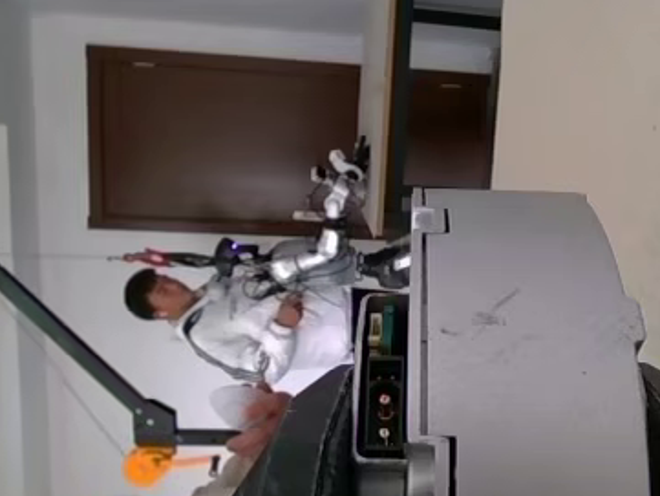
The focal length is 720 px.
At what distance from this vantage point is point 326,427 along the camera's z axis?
7.9 centimetres

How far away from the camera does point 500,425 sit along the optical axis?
0.233ft

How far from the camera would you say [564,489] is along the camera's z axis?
68 millimetres

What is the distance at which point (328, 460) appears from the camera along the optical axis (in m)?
0.08

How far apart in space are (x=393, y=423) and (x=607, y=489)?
0.98 inches

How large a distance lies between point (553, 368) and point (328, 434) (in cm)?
2.5

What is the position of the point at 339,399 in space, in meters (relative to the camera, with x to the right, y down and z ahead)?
(0.001, 0.018, 0.086)

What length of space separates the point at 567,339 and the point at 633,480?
0.02 m

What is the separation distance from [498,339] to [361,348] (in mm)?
22

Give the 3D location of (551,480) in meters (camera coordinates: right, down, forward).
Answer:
(0.022, 0.023, 0.068)

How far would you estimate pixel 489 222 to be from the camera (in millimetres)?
89

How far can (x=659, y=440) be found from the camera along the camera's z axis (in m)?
0.08

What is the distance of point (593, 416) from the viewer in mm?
70

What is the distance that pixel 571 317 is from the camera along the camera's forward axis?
77mm

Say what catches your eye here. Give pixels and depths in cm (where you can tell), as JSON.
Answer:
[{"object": "small dark connector", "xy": [381, 385], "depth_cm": 8.6}, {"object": "person", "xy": [242, 330]}]
